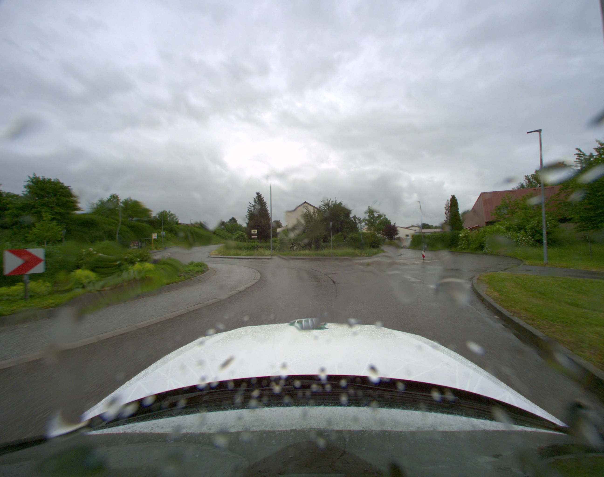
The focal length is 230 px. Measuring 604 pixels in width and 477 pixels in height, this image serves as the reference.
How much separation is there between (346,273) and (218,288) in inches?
215

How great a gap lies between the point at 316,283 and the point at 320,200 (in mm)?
28083

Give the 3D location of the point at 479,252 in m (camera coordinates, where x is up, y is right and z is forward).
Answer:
(-1.61, 18.80, 24.46)

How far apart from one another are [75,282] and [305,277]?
6.61 metres

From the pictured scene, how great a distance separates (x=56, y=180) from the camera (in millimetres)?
32673

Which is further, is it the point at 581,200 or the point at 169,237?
the point at 169,237

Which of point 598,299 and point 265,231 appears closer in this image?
point 598,299

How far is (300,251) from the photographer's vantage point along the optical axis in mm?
23469

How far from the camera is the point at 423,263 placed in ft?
47.9

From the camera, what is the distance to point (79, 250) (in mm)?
8439

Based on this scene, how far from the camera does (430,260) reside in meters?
16.5

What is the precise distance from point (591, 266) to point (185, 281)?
18901mm

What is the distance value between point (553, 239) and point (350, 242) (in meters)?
18.9

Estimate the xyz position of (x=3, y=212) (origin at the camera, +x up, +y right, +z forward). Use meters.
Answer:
(3.68, -45.01, 33.55)

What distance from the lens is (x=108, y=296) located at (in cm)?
527

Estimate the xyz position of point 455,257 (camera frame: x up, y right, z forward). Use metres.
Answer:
(-1.70, 12.70, 19.21)

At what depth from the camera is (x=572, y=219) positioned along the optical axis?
15.1m

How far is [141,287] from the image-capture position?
6.31 metres

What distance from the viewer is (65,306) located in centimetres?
461

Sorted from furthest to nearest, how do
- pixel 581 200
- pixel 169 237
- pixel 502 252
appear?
pixel 169 237, pixel 502 252, pixel 581 200

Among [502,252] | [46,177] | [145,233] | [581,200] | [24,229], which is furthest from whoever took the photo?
[145,233]

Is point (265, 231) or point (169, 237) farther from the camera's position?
point (169, 237)

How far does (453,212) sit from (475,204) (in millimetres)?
7094
